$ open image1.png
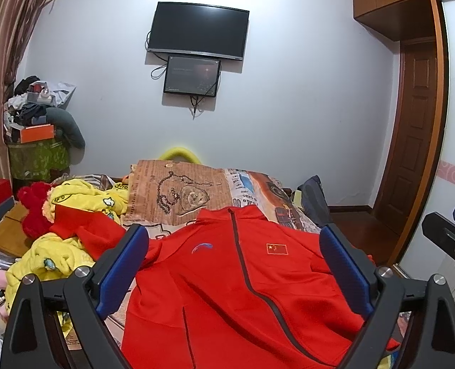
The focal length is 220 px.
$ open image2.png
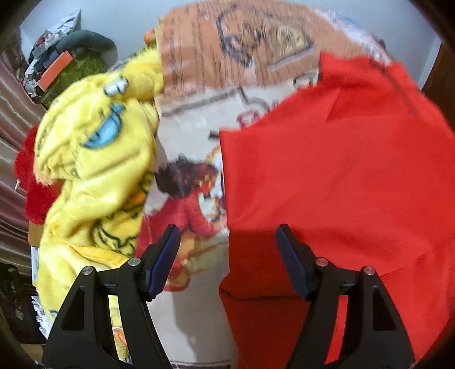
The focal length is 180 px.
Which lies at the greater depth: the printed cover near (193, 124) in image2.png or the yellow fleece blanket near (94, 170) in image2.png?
the printed cover

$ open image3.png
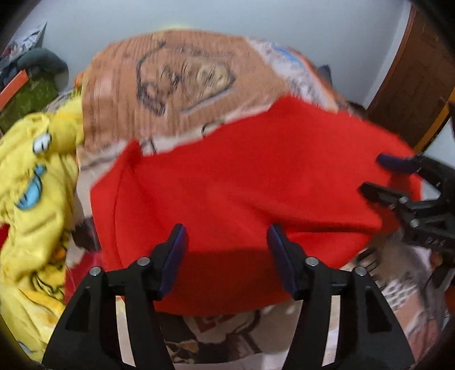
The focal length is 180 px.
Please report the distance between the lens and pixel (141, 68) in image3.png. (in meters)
~0.24 metres

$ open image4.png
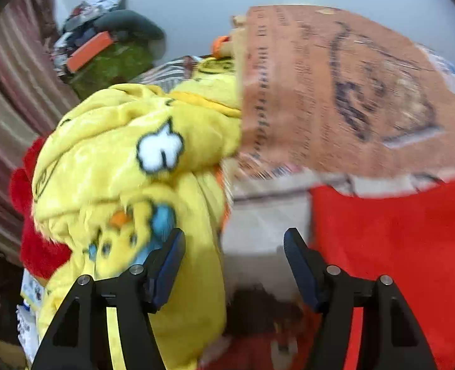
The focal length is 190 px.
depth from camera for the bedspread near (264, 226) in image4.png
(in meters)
~0.19 metres

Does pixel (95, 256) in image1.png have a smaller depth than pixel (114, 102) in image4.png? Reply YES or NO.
NO

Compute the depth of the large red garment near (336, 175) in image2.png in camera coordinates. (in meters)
~0.14 metres

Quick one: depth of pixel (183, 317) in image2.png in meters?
~0.13 metres

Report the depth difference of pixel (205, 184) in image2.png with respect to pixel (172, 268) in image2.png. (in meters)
~0.04 metres

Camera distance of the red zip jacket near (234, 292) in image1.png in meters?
~0.37 metres

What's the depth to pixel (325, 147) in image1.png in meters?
~1.78 metres

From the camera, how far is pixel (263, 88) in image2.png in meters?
~0.27 metres

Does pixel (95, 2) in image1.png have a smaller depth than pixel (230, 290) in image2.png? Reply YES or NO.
NO

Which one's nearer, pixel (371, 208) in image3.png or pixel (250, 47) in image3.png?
pixel (371, 208) in image3.png

